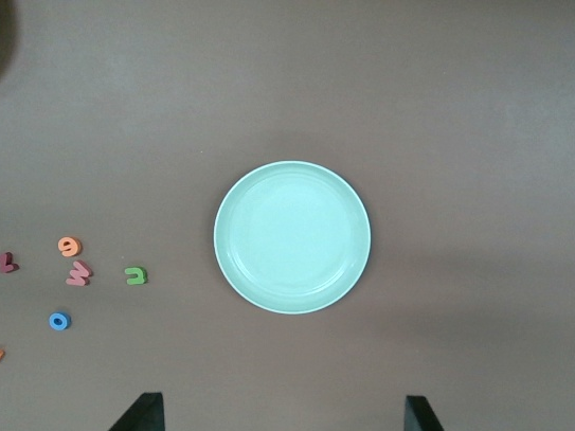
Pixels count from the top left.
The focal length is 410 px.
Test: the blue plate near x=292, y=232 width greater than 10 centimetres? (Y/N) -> Y
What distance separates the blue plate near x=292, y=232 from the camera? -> 54 centimetres
